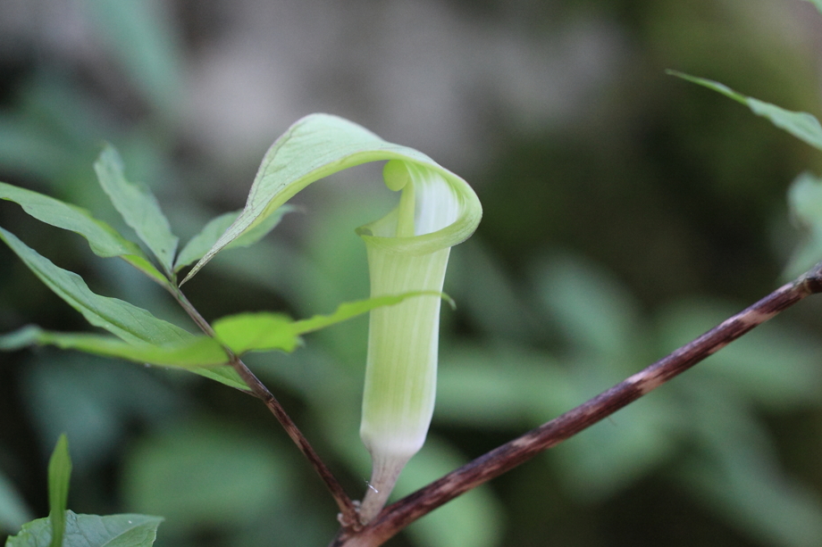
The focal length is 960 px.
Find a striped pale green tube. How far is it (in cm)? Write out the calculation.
Position in the image: (391, 273)
Edges: (345, 120), (383, 503)
Size in pixels = √((383 − 345)² + (503 − 120)²) = 385 px
True size ≈ 9.6 cm
Distance = focal length × true size / size in pixels = 960 × 9.6 / 385 = 23.9 cm
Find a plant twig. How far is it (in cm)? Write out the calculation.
Position in the image: (282, 418)
Edges: (176, 288), (359, 527)
Size in pixels = √((359 − 176)² + (527 − 288)²) = 301 px
True size ≈ 6.5 cm
Distance = focal length × true size / size in pixels = 960 × 6.5 / 301 = 20.7 cm
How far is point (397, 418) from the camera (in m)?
0.240
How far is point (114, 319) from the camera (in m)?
0.201
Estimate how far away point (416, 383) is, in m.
0.242
